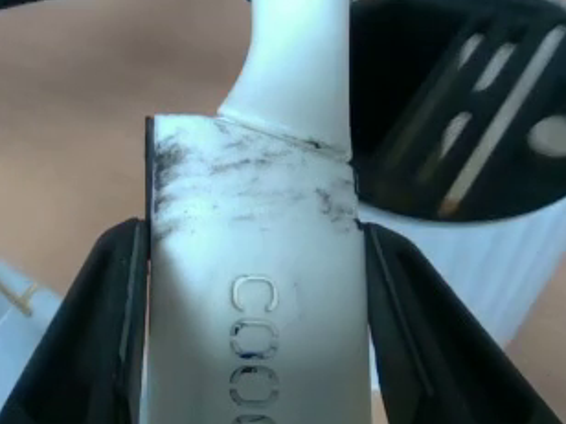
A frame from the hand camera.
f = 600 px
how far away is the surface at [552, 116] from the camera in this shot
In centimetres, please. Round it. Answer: 27
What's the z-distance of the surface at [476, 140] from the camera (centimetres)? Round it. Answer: 27
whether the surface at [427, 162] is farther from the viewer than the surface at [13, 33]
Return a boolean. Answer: false
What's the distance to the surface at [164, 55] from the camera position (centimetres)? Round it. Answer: 65
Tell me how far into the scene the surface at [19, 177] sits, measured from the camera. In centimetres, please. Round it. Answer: 57
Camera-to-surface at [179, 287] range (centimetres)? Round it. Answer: 12
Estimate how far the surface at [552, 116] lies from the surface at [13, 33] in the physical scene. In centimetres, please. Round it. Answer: 65
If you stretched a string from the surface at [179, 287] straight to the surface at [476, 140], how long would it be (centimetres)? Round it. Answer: 19
